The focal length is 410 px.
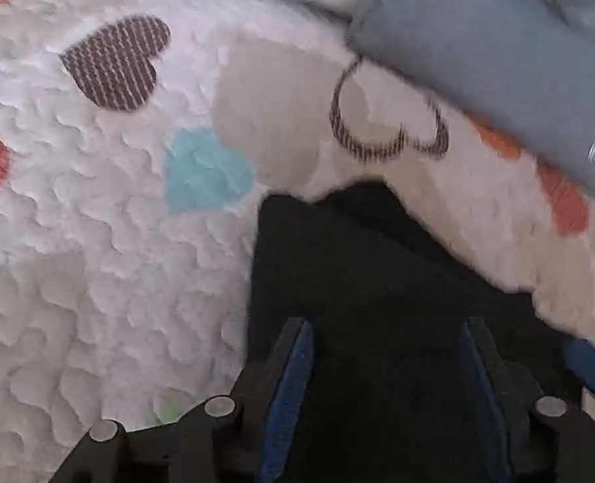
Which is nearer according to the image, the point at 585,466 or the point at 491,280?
the point at 585,466

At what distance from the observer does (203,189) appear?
217 millimetres

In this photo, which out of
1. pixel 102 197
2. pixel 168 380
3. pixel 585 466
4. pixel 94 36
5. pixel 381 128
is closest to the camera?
pixel 585 466

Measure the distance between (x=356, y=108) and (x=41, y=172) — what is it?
21.6 centimetres

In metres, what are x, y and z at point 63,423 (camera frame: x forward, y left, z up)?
(0.138, 0.103, -0.075)

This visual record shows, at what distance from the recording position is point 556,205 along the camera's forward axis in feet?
1.094

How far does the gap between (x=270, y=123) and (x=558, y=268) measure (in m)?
0.259

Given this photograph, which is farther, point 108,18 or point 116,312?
point 108,18

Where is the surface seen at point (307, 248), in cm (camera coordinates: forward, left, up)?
(20.5, -0.5, -0.3)

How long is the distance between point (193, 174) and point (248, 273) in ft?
0.212

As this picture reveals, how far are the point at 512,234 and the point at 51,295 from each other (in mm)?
307

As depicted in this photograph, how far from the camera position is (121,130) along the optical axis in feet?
0.695

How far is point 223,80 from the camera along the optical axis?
25.1 centimetres

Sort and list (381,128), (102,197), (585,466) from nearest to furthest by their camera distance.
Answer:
(585,466)
(102,197)
(381,128)

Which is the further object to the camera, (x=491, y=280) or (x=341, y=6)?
(x=341, y=6)

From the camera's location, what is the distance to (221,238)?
20.7cm

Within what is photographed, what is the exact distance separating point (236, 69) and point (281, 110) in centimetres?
4.5

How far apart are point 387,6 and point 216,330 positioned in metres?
0.274

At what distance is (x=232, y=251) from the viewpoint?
0.205m

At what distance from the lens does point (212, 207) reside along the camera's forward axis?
214 mm

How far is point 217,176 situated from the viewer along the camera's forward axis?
223mm

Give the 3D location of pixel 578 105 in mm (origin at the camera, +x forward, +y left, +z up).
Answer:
(322, -278, 139)

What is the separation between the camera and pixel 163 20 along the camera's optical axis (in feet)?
0.815
